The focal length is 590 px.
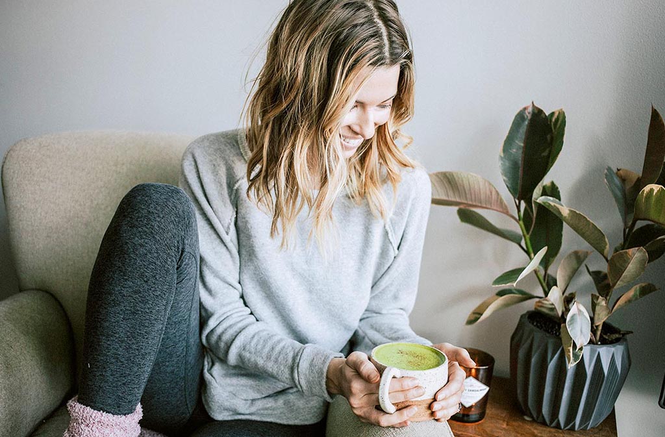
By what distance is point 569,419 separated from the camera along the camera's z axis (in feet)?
3.61

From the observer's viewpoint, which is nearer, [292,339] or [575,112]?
[292,339]

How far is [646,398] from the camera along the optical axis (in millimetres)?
1285

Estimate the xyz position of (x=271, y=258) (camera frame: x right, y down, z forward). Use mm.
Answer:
(-104, 67, 989)

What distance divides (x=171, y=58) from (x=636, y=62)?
3.39 feet

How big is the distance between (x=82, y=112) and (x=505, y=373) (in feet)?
4.10

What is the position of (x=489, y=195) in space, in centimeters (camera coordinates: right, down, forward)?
(30, -5, 113)

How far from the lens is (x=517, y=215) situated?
1.17 meters

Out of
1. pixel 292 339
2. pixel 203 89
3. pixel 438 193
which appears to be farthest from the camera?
pixel 203 89

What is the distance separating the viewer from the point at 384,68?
85cm

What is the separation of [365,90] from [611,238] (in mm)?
710

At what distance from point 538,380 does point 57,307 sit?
36.5 inches

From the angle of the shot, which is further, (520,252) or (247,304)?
(520,252)

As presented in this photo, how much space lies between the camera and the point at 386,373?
2.34 feet

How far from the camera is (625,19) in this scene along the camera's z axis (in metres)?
1.15

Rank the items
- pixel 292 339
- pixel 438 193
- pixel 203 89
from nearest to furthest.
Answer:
pixel 292 339 < pixel 438 193 < pixel 203 89

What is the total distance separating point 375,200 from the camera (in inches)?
39.7

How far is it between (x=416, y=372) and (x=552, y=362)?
467 millimetres

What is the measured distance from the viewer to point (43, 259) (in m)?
1.13

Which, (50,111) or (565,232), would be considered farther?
(50,111)

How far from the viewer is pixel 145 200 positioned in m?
0.77

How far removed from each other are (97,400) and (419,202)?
0.61 meters

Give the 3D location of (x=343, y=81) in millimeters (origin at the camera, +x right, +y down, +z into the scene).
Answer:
(16, -195, 834)
